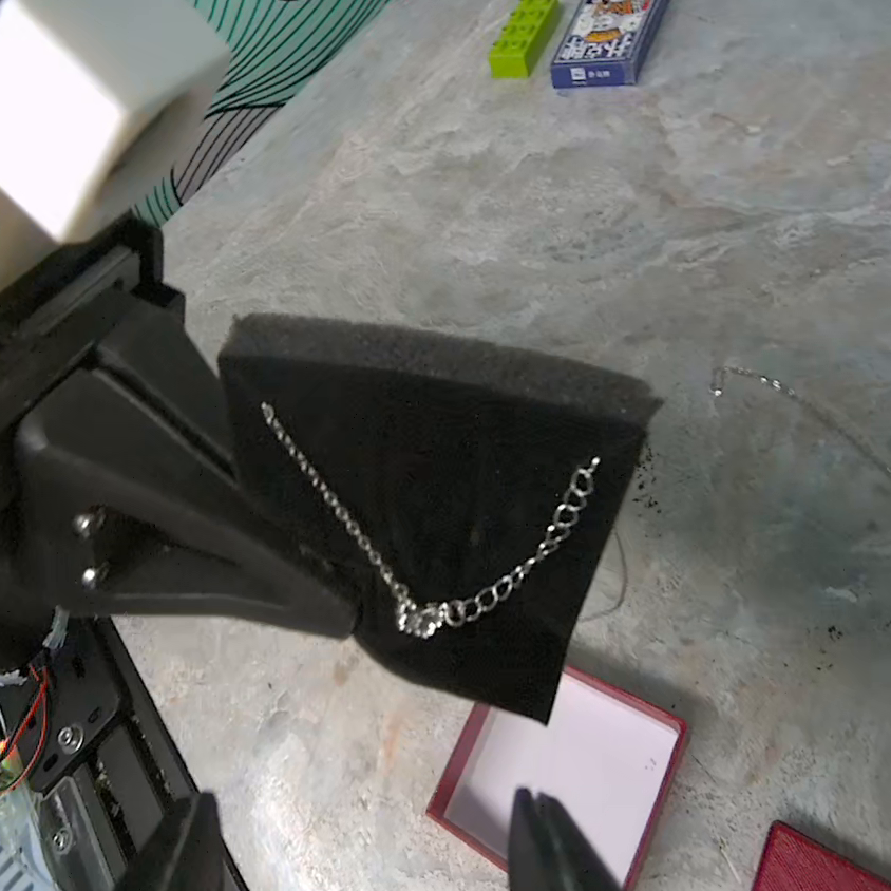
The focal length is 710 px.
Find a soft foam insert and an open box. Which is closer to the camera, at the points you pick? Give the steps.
Soft foam insert: at (468, 463), depth ≈ 13.4 cm
Open box: at (588, 759), depth ≈ 31.6 cm
Comparison: 13.4 < 31.6
Answer: soft foam insert
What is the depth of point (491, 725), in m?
0.338
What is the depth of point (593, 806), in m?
0.307
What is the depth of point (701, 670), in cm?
31.6
